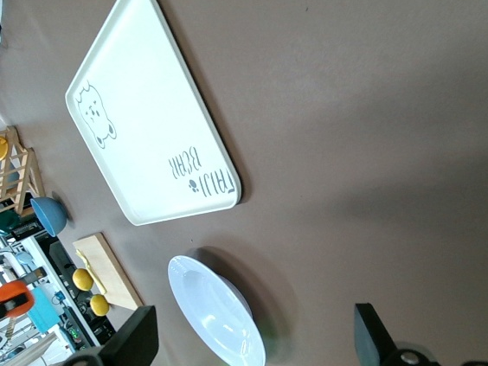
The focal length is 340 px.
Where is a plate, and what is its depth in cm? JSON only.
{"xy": [212, 305], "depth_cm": 57.3}
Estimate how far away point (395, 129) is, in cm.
24.2
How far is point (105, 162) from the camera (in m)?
0.627
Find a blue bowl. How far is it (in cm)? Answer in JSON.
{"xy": [50, 212], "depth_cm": 101.8}
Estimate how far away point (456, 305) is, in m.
0.270
